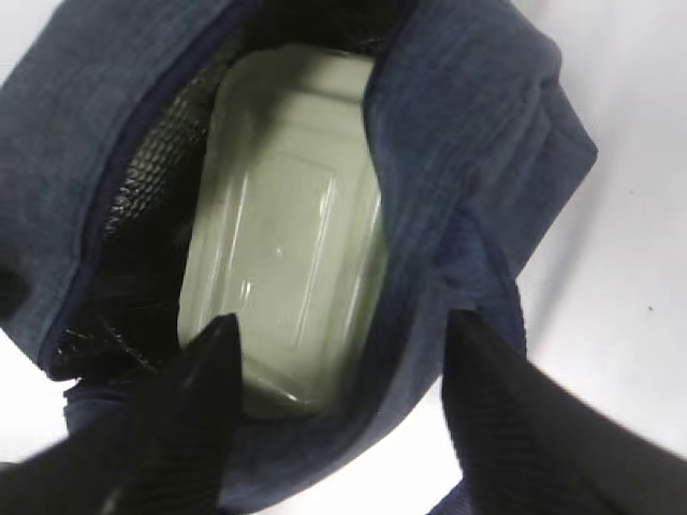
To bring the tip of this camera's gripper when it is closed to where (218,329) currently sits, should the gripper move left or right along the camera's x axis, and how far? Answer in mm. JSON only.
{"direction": "left", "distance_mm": 24}

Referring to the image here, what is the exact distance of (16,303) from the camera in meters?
0.19

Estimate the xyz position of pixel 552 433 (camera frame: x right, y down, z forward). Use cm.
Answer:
(2.8, 2.7, 7.3)

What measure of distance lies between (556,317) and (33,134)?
24.7 cm

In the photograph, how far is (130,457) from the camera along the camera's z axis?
6.7 cm

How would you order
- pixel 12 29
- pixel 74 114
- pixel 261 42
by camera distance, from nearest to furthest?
pixel 74 114 < pixel 261 42 < pixel 12 29

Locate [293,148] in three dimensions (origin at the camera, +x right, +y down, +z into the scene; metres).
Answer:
(-0.018, -0.031, 0.185)

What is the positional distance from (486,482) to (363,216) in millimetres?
95

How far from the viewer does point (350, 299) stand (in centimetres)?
17.7

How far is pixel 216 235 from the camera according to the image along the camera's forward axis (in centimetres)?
20.9

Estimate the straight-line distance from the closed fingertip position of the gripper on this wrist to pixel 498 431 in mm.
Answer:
43

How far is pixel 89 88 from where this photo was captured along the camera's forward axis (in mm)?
148

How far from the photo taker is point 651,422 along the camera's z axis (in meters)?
0.26

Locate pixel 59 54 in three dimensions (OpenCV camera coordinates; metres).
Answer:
(-0.083, -0.053, 0.154)

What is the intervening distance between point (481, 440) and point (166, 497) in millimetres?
54

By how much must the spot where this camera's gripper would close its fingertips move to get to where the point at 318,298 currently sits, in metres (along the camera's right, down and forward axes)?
(-0.008, -0.004, 0.062)

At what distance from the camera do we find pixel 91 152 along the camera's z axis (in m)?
0.15

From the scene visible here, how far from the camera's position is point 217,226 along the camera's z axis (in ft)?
0.69

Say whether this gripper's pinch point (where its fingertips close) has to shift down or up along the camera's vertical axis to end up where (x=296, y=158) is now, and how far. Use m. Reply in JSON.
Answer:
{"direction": "up", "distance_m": 0.053}

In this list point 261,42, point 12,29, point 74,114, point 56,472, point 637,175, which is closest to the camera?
point 56,472

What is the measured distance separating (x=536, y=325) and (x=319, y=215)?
6.23 inches

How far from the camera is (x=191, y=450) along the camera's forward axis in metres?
0.09

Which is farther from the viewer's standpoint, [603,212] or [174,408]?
[603,212]

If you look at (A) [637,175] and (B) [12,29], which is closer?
(A) [637,175]
